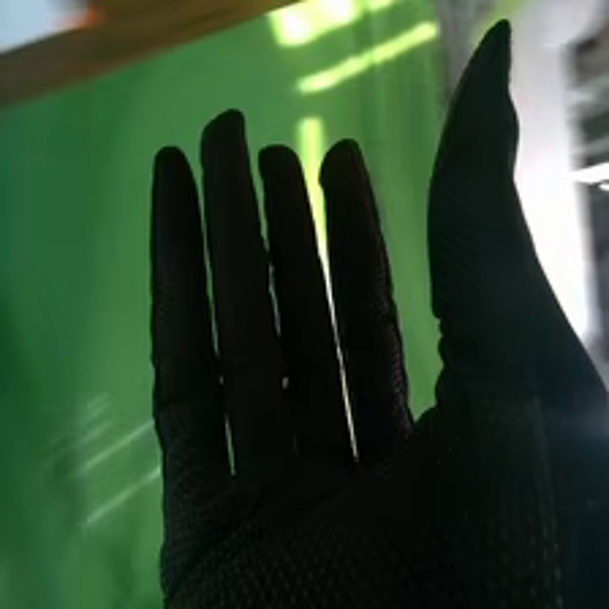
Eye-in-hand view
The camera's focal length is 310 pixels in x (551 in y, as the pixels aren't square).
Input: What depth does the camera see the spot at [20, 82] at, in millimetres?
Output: ~286 mm.
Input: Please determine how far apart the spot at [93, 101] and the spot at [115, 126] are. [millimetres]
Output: ~24 mm.
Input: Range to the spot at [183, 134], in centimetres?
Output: ~38.5 cm.
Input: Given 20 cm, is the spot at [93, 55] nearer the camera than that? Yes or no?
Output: No.
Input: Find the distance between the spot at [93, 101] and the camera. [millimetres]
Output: ~342 mm.
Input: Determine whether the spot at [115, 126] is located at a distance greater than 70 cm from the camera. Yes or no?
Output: No.
